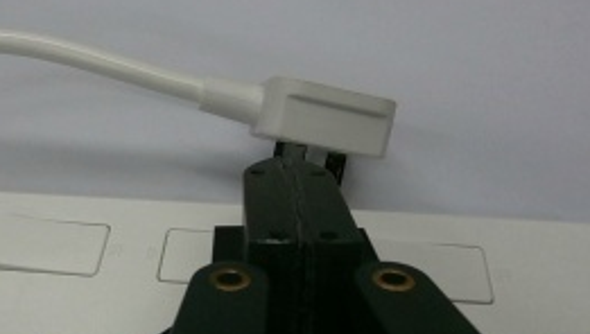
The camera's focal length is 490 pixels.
Question: Distance of point [446, 82] relative to point [28, 179]?
A. 151 mm B. 43 mm C. 284 mm D. 80 mm
Answer: A

Question: How far back from the lens is point [28, 179]?
A. 154 mm B. 259 mm C. 437 mm
Answer: A

Question: What distance separates point [267, 278] from the camera?
A. 69 mm B. 140 mm
Answer: A

Question: Camera distance of point [446, 82]?
A. 187 mm B. 77 mm C. 49 mm D. 120 mm
Answer: A

Question: How far into the scene is point [570, 172], counting from the camera?
A. 163 mm B. 80 mm
Answer: A

